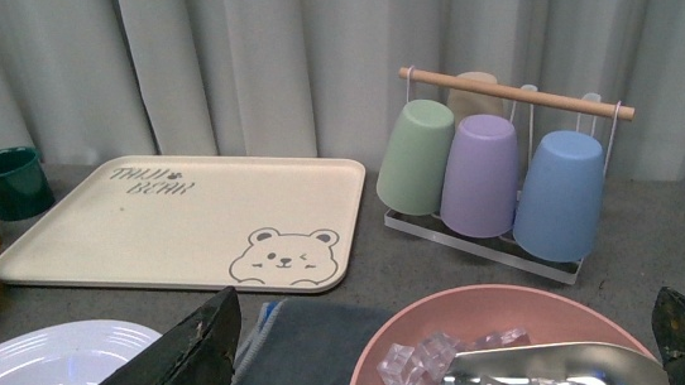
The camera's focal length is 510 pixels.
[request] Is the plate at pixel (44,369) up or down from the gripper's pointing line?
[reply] down
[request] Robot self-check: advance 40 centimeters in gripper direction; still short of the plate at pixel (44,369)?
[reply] no
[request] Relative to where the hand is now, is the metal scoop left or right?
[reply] right
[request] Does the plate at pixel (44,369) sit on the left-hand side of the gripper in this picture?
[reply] yes
